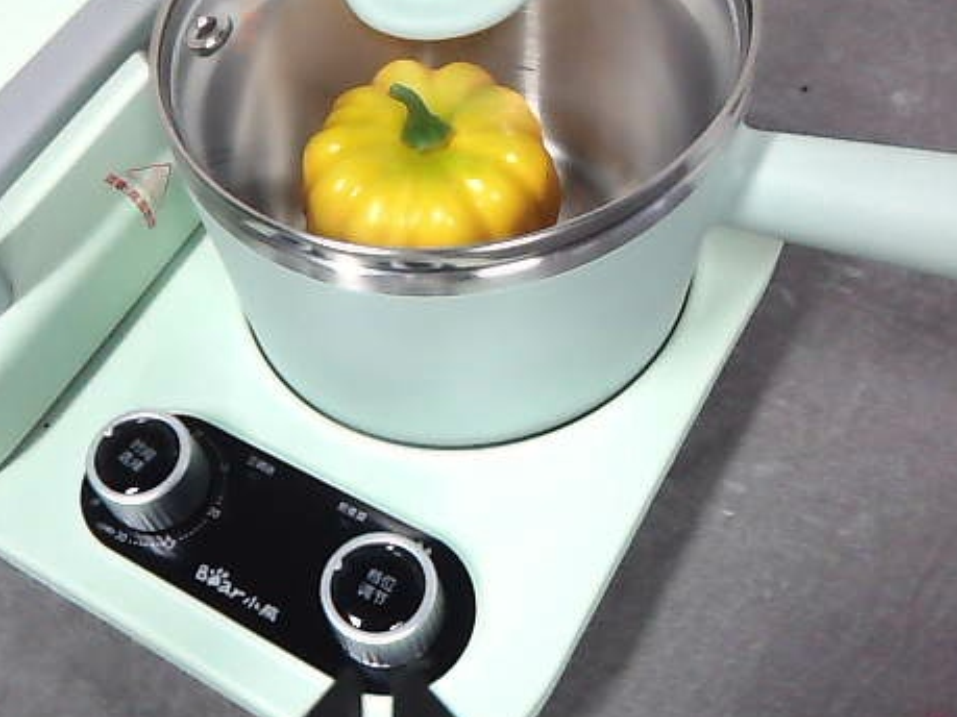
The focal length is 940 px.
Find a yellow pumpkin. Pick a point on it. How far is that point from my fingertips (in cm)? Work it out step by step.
Where the fingertips would meet: at (380, 702), depth: about 12.3 cm
Yellow pumpkin: at (430, 155), depth: about 27.9 cm
Forward = object depth - fingertip depth = 27.9 - 12.3 = 15.6 cm
Right of the fingertips: about 1.6 cm
Down from the fingertips: about -12.5 cm
Total distance = sqrt(forward^2 + right^2 + down^2) = sqrt(15.6^2 + 1.6^2 + (-12.5)^2) = 20.1 cm
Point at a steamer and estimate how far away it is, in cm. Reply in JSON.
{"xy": [493, 324], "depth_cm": 23.4}
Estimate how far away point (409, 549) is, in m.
0.259
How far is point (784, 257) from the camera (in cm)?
37.5
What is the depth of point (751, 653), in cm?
30.9
